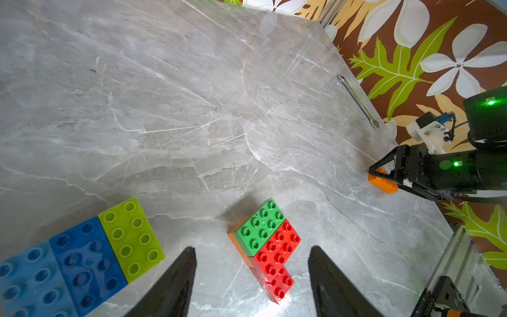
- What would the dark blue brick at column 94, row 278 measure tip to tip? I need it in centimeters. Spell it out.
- six centimetres
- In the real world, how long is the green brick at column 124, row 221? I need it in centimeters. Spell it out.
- six centimetres
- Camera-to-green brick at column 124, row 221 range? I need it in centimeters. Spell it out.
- seventeen centimetres
